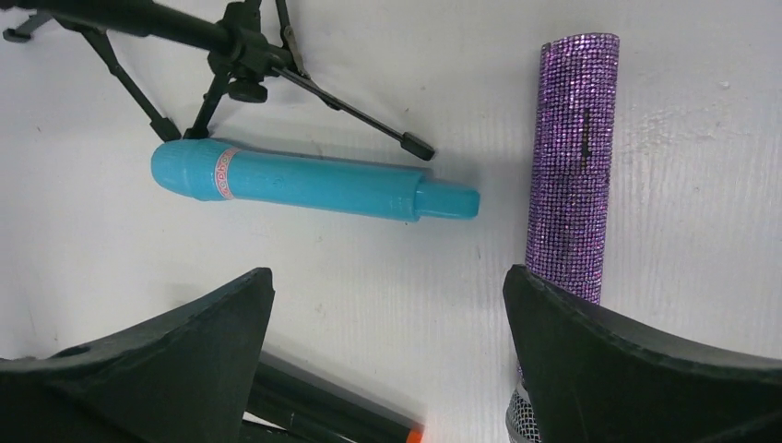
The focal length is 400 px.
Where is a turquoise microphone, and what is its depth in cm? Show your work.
Location: (205, 170)
Endpoints: (311, 208), (318, 159)
Apparent size = √((318 - 311)² + (208 - 159)²) = 49 px
Physical size ≈ 3.3 cm
Depth = focal length × physical size / apparent size = 400 × 3.3 / 49 = 26.9 cm
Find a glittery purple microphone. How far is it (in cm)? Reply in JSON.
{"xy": [579, 59], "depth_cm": 18.6}
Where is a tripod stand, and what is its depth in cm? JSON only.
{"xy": [245, 60], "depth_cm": 21.3}
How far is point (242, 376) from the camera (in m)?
0.119
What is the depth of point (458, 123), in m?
0.245
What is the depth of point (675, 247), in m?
0.215
